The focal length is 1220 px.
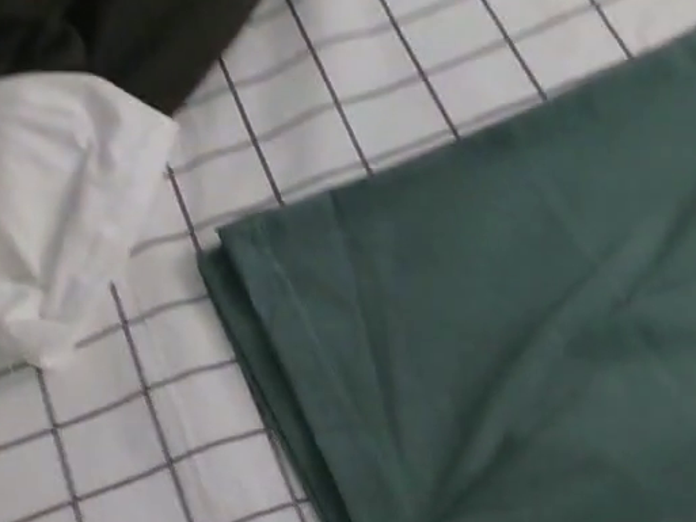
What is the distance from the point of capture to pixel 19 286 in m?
0.569

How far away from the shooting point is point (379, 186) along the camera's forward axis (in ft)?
1.902

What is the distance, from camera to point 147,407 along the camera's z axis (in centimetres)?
54.5

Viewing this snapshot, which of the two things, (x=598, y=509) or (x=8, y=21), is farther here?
(x=8, y=21)

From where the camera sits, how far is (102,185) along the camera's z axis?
58.4 centimetres

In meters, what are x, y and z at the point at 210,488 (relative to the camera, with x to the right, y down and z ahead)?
(-0.059, 0.098, 0.519)

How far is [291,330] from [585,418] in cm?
13.6

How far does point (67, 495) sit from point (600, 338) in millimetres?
238

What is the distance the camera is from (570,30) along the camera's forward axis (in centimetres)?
62.1

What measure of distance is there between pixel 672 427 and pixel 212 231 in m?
0.236

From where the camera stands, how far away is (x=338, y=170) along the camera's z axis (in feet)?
1.960

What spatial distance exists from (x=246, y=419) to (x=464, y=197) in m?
0.143

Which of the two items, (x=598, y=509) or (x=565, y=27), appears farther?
(x=565, y=27)

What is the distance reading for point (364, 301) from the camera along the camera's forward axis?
0.553 metres

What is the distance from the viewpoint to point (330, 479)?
1.684 feet

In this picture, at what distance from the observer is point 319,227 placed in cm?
57.8

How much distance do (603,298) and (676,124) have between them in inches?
3.61

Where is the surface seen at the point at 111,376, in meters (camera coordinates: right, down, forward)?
(-0.109, 0.053, 0.556)

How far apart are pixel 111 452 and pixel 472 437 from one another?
15.9 cm

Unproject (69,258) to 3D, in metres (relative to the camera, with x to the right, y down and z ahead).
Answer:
(-0.132, -0.002, 0.573)
